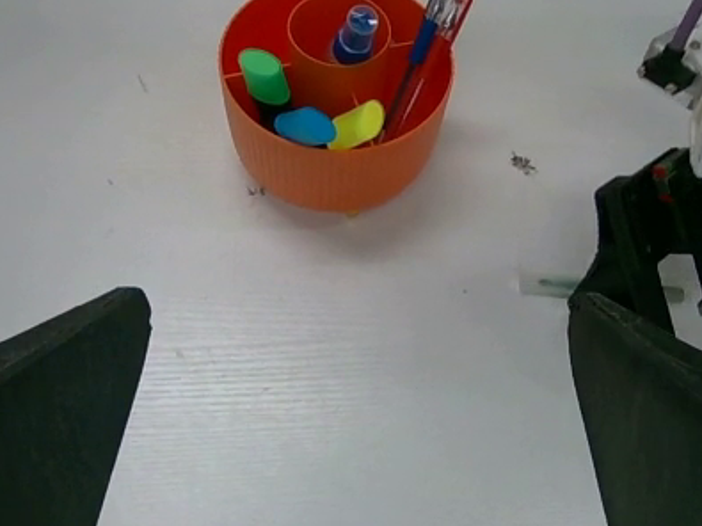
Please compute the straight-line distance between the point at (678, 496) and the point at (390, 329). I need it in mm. 360 millimeters
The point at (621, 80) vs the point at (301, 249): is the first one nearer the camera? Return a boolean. false
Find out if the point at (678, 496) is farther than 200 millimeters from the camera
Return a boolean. false
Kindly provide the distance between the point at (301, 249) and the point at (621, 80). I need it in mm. 306 millimeters
